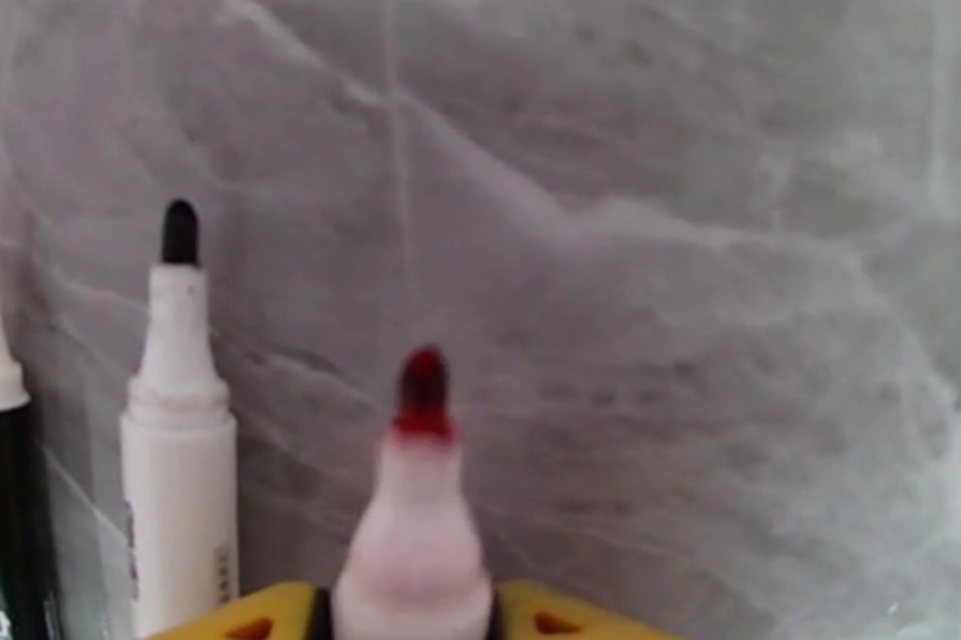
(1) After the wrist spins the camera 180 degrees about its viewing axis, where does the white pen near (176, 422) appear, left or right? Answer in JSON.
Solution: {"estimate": "right"}
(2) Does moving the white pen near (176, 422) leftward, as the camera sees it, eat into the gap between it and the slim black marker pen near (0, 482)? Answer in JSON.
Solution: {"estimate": "yes"}
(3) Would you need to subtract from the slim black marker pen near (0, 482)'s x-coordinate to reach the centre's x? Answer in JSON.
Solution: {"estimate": "no"}
